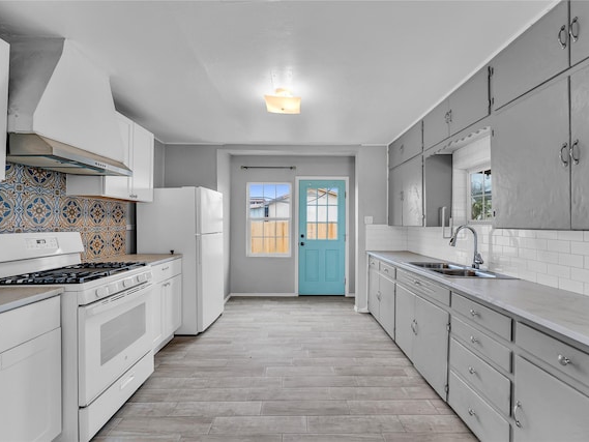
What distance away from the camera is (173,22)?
1.85 m

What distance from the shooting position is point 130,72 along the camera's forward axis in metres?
2.46

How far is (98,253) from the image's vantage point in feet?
10.6

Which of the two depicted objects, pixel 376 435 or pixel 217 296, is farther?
pixel 217 296

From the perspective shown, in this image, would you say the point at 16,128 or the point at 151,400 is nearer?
the point at 16,128

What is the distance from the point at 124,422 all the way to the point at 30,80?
7.14ft

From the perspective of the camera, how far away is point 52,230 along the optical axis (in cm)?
261

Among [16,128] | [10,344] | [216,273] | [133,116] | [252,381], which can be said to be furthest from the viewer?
[216,273]

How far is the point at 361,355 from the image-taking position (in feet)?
10.3

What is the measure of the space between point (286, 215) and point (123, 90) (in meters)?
3.21

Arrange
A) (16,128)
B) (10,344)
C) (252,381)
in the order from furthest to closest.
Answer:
(252,381)
(16,128)
(10,344)

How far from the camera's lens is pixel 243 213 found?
18.1 ft

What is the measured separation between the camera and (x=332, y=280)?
5542 millimetres

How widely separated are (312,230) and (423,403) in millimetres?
3467

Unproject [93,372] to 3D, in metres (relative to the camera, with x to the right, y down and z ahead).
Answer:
(-1.16, 0.88, 1.94)

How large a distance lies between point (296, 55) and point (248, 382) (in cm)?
246

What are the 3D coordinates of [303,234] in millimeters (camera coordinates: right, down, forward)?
(162, 226, 5521)

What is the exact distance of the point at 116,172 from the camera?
2575 mm

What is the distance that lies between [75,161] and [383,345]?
3.12 m

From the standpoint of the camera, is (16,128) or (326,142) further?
(326,142)

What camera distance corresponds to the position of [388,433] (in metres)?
2.01

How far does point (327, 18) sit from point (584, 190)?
151 centimetres

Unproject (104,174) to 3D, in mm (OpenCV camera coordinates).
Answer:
(-1536, -376, 2696)
